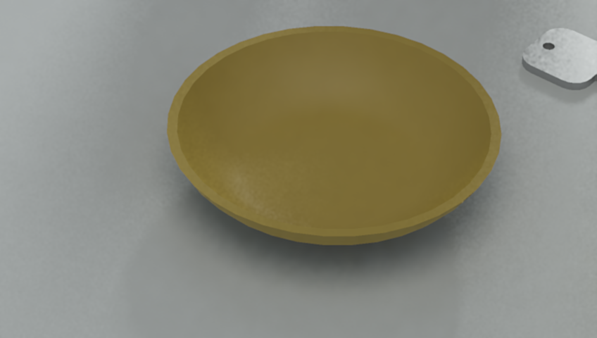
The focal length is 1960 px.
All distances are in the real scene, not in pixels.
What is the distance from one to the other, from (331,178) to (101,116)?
0.257ft

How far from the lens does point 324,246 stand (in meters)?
0.566

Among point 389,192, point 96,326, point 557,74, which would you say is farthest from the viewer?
point 557,74

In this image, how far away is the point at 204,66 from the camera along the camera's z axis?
0.595 metres

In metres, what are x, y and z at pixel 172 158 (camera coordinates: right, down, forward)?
(-0.038, -0.003, 0.595)

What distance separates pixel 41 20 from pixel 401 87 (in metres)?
0.126

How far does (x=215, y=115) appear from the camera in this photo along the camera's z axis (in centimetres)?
59.3

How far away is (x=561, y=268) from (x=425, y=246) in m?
0.039

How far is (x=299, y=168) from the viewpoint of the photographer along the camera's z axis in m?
0.586

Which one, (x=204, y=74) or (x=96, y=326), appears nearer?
(x=96, y=326)

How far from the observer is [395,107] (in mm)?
605

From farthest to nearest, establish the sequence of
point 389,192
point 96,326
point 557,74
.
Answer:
point 557,74 > point 389,192 > point 96,326

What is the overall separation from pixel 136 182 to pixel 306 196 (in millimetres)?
52

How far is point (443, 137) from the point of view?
59.2 cm

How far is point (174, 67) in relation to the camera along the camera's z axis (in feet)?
2.065

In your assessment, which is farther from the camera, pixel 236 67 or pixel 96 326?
pixel 236 67

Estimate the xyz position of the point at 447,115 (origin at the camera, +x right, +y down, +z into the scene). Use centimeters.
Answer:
(4.5, -1.6, 59.5)

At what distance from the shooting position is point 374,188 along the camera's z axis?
579 mm

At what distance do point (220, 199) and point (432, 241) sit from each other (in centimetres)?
6.5

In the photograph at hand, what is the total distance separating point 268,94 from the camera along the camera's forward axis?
0.606 metres

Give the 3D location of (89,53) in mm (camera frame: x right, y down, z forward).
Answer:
(-68, -37, 634)

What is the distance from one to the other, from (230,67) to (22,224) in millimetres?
82
